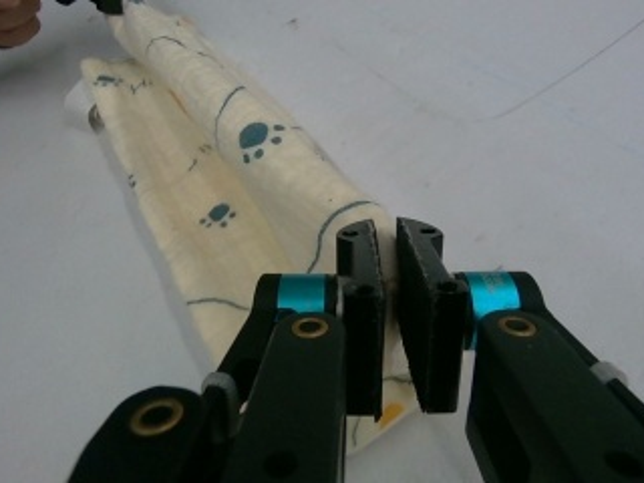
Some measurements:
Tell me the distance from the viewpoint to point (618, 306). Approximately 13.7 centimeters.
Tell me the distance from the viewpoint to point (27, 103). Approximately 32.7 centimeters.
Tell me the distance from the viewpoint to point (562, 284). Approximately 14.6 centimeters.
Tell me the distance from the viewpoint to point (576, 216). Approximately 15.8 centimeters.
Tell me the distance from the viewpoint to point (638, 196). Approximately 15.6 centimeters.
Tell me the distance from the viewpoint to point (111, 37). Approximately 35.3 centimeters.
